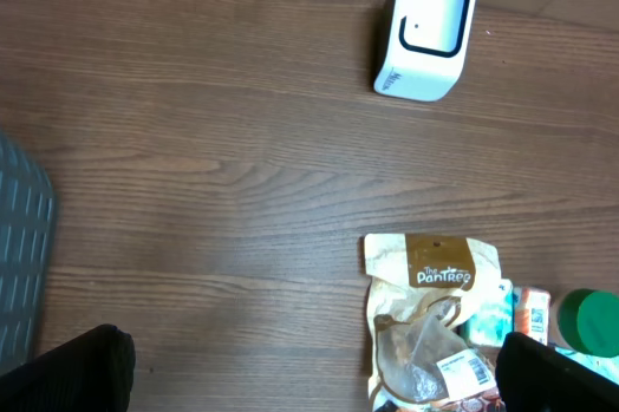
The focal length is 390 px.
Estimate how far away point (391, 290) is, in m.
0.42
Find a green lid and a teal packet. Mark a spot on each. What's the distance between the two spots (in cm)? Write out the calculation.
Green lid: pixel (594, 312), depth: about 37.9 cm
Teal packet: pixel (487, 329), depth: about 41.7 cm
Offset across the image: about 9.5 cm
Depth offset = 41.7 - 37.9 = 3.8 cm
Distance = sqrt(offset across the image^2 + depth offset^2) = sqrt(9.5^2 + 3.8^2) = 10.2 cm
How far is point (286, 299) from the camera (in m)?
0.41
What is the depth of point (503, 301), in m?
0.42
